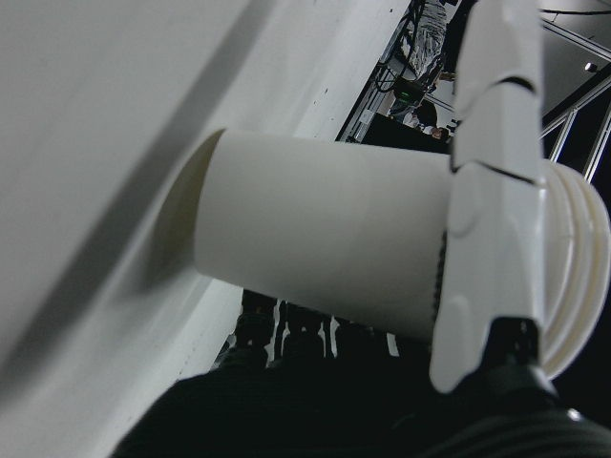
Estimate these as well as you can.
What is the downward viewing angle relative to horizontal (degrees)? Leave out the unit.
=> 4
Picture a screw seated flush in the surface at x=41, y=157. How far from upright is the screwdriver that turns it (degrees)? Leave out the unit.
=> 0
